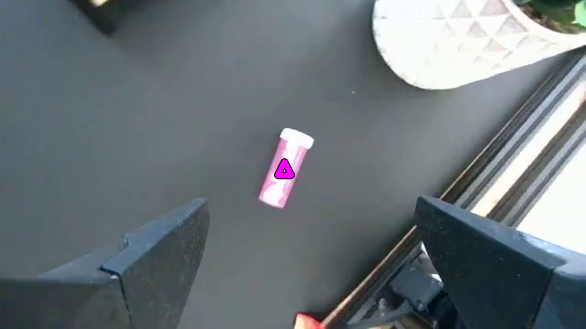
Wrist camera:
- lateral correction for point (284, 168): Left
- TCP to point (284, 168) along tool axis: 14 centimetres
